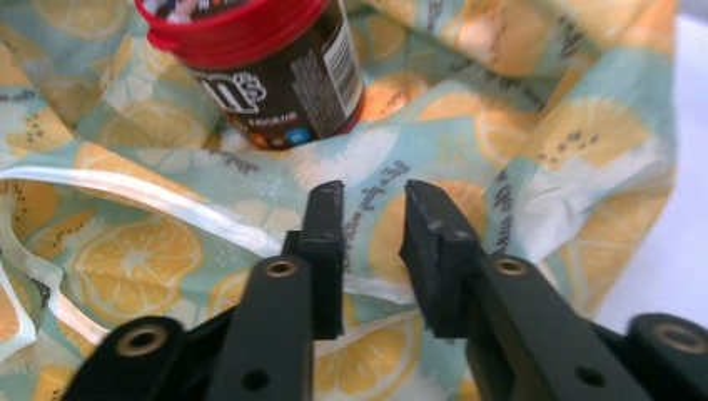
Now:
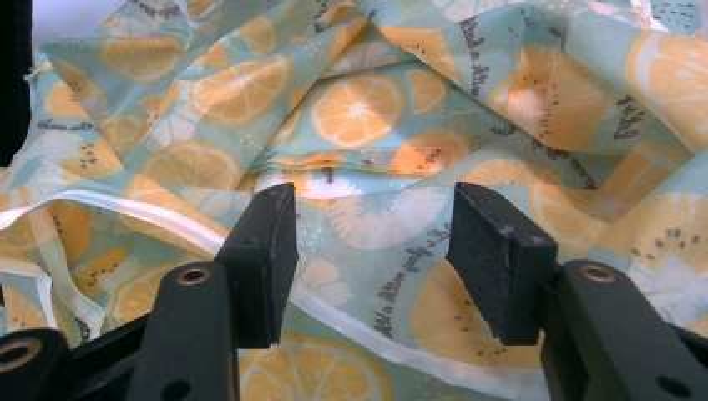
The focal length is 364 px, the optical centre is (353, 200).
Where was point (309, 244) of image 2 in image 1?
[270, 195]
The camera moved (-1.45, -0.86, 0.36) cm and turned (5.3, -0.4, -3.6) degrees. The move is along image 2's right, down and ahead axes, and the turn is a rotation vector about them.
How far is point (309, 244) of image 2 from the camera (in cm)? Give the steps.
Same point in image 1: (270, 195)
Lens distortion: small
With the camera's turn undone = (270, 195) rotated by (-5.3, 0.4, 3.6) degrees = (272, 224)
Disparity in x = 272 - 309 = -37 px
Pixels from centre = 272 - 353 = -81 px
Depth = (focal length * move right - pixels from centre * move ahead) / disparity = (364 * (-1.45) - (-81) * 0.36) / (-37) = (-527.8 - (-29.16)) / (-37) = -498.64 / (-37) = 13.5 cm
